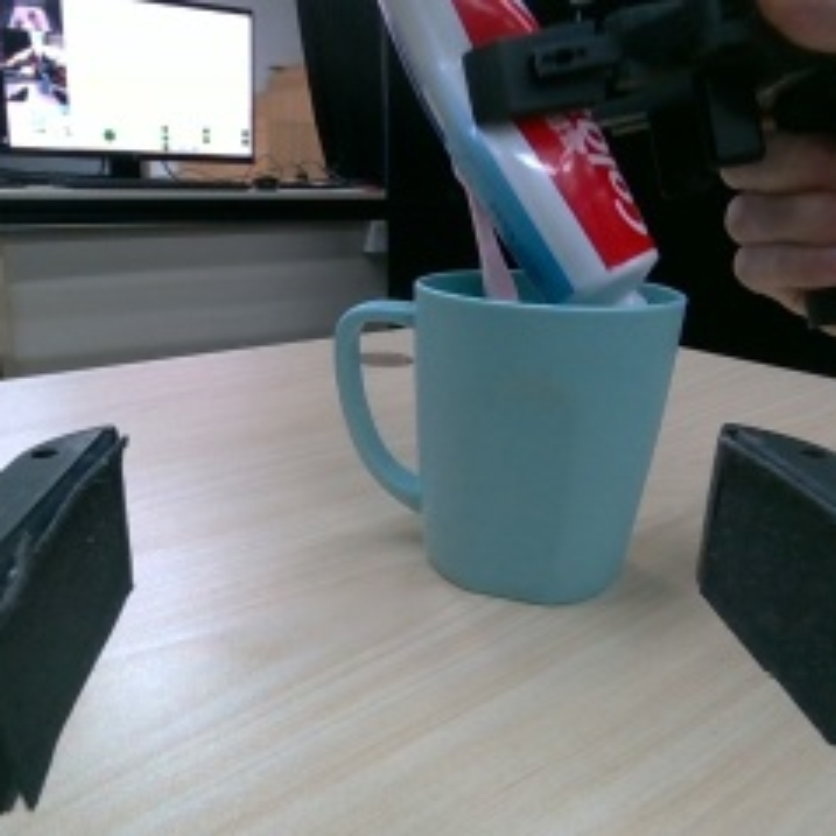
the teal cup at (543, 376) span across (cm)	10.8
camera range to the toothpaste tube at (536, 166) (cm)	23.2
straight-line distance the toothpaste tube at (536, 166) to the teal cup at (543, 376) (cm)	6.6
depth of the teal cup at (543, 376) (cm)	22.2
